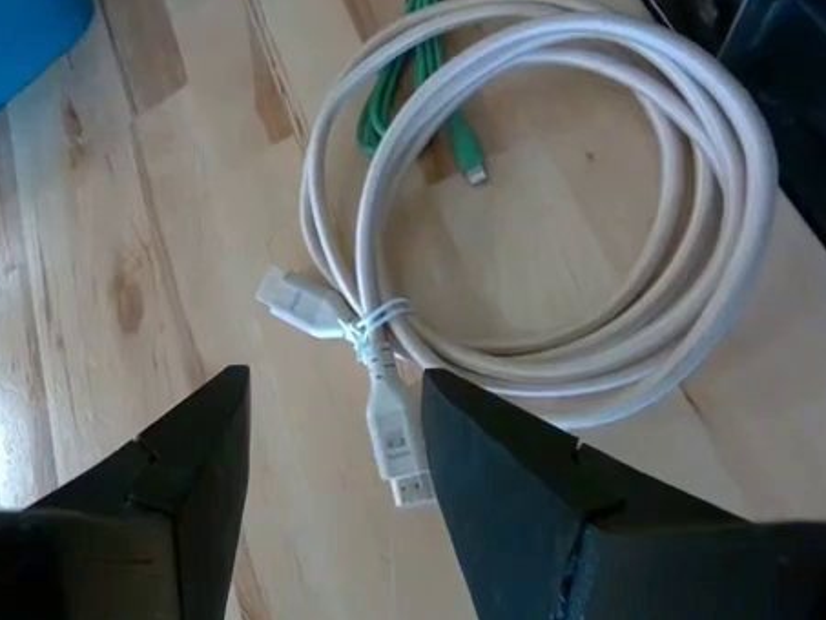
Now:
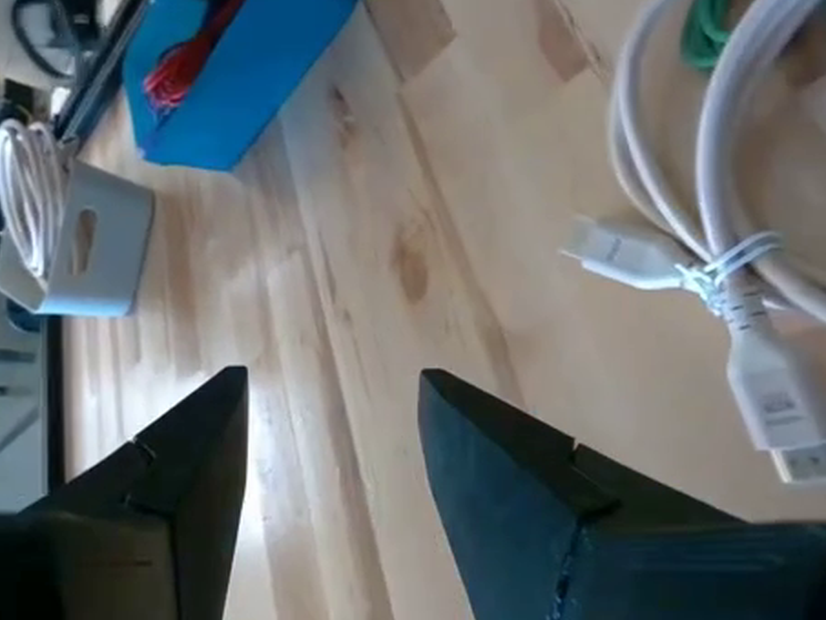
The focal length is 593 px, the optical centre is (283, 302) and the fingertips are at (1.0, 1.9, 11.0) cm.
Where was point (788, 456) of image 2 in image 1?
[400, 484]
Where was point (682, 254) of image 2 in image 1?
[346, 310]
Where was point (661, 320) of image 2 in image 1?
[325, 366]
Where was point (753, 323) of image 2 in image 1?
[385, 373]
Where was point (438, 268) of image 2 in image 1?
[152, 303]
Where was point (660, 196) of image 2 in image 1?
[333, 258]
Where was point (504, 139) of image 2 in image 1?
[219, 188]
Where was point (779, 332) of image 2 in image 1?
[402, 381]
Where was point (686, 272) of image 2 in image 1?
[345, 326]
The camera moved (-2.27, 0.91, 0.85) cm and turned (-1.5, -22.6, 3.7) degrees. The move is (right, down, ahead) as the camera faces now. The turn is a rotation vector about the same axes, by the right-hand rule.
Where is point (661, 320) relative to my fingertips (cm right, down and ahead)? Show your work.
Match in image 1: (325, 366)
Lens distortion: small
With the camera's turn undone = (325, 366) rotated by (1.5, 22.6, -3.7) degrees = (584, 345)
Parallax in x = 584 − 661 = -77 px
Pixels from centre = 584 − 283 = 301 px
Depth = (focal length × move right − pixels from centre × move ahead) / parallax = (593 × (-2.27) − 301 × 0.85) / (-77) = (-1346.11 − 255.85) / (-77) = -1601.96 / (-77) = 20.8 cm
Right of the camera ≈ 13.4 cm
Down from the camera ≈ 0.6 cm
From the fingertips = (right, down, depth) − fingertips = (13.4, 0.6, 20.8) − (1.0, 1.9, 11.0) = (12.4, -1.3, 9.8) cm
Between the fingers? no
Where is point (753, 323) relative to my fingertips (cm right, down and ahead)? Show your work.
Match in image 1: (385, 373)
Lens distortion: too large to triangulate
Depth by eye ≈ 17.2 cm
Right of the camera ≈ 13.9 cm
Down from the camera ≈ 0.6 cm
From the fingertips = (right, down, depth) − fingertips = (13.9, 0.6, 17.2) − (1.0, 1.9, 11.0) = (12.9, -1.3, 6.2) cm
Between the fingers? no
